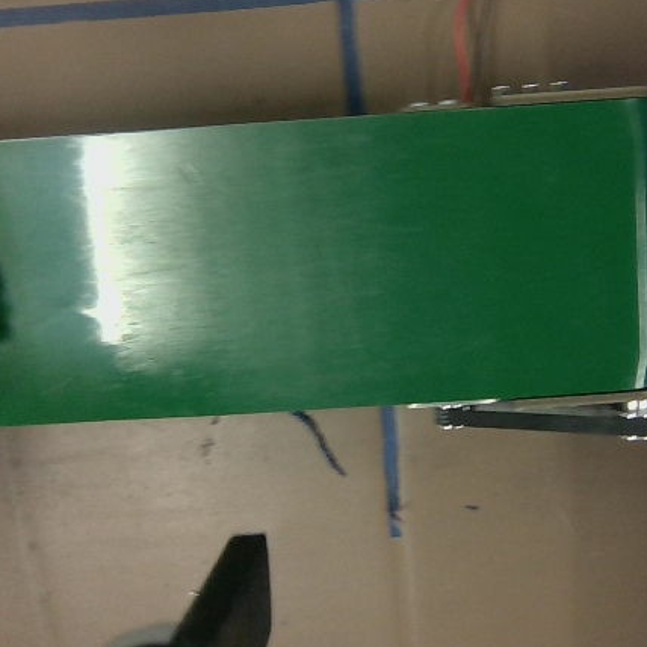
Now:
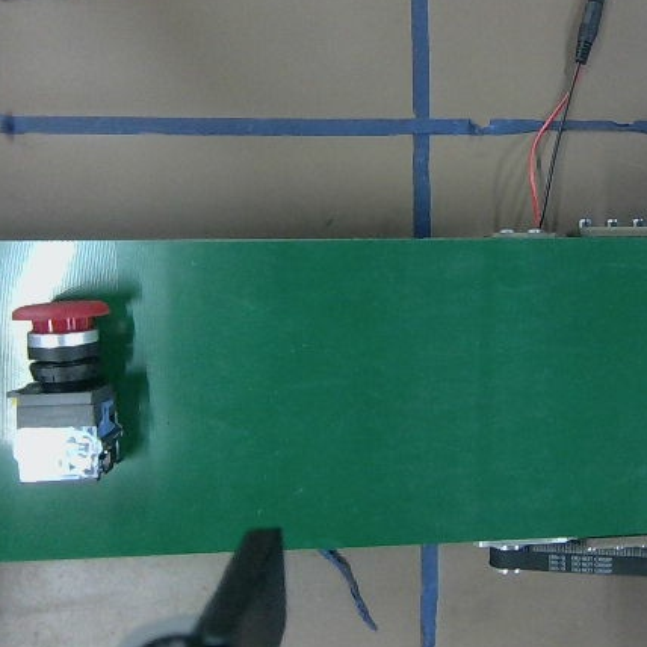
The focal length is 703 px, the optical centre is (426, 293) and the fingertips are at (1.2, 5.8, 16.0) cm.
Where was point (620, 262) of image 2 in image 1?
[536, 131]
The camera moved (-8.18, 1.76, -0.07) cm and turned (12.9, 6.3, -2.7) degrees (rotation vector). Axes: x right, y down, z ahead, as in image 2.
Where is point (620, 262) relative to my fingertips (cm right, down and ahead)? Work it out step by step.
In image 1: (536, 131)
Lens distortion: small
Corrected for the turn = (536, 131) rotated by (-12.9, -6.3, 2.7) degrees = (459, 296)
Disparity in x = 459 - 620 = -161 px
Pixels from centre = 459 - 426 = 33 px
Depth = (focal length * move right - pixels from centre * move ahead) / disparity = (703 * (-8.18) - 33 * (-0.07)) / (-161) = (-5750.54 - (-2.31)) / (-161) = -5748.23 / (-161) = 35.7 cm
Right of the camera = (x - centre x) * depth / focal length = (620 - 426) * 35.7 / 703 = 9.9 cm
Down from the camera = (y - centre y) * depth / focal length = (262 - 293) * 35.7 / 703 = -1.6 cm
Offset = (right, down, depth) - fingertips = (9.9, -1.6, 35.7) - (1.2, 5.8, 16.0) = (8.7, -7.4, 19.7) cm
Would the fingertips close on that exact spot? no
